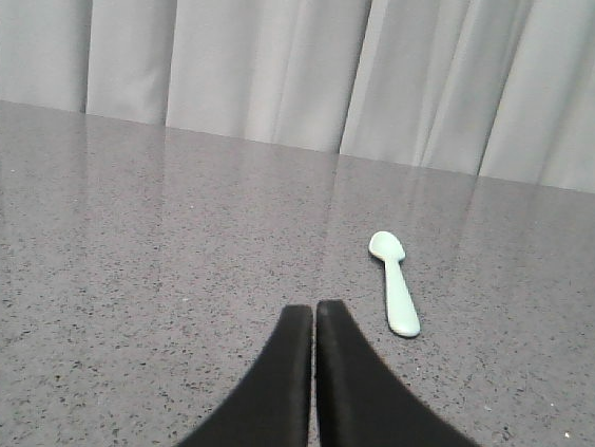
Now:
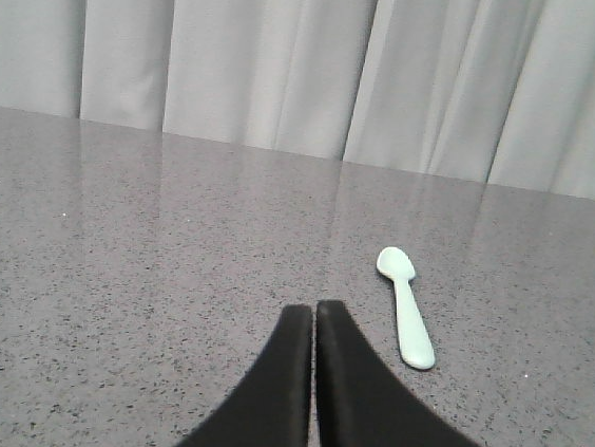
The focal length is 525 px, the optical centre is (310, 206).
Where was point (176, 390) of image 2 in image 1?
[184, 352]
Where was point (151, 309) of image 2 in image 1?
[160, 283]
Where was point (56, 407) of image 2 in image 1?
[77, 363]
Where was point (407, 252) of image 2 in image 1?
[398, 236]
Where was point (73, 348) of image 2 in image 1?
[89, 315]
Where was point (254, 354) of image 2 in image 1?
[255, 324]
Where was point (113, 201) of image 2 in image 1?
[121, 189]
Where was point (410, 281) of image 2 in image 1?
[400, 262]
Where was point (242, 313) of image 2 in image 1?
[243, 288]
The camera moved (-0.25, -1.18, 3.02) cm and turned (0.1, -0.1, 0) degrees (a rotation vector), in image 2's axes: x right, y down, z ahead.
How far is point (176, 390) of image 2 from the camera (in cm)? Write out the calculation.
In image 1: (184, 352)
Lens distortion: small
Corrected for the turn = (184, 352) rotated by (-0.1, 0.1, 0) degrees = (185, 353)
Shift in y = 353 - 390 = -37 px
Pixels from centre = 353 - 206 = 147 px
Depth = (focal length * move down - pixels from centre * move ahead) / shift = (525 * (-1.18) - 147 * 3.02) / (-37) = (-619.5 - 443.94) / (-37) = -1063.44 / (-37) = 28.7 cm
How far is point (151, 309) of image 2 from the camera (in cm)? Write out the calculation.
In image 1: (160, 283)
Lens distortion: small
Corrected for the turn = (160, 283) rotated by (-0.1, 0.1, 0) degrees = (161, 284)
Shift in y = 284 - 309 = -25 px
Pixels from centre = 284 - 206 = 78 px
Depth = (focal length * move down - pixels from centre * move ahead) / shift = (525 * (-1.18) - 78 * 3.02) / (-25) = (-619.5 - 235.56) / (-25) = -855.06 / (-25) = 34.2 cm
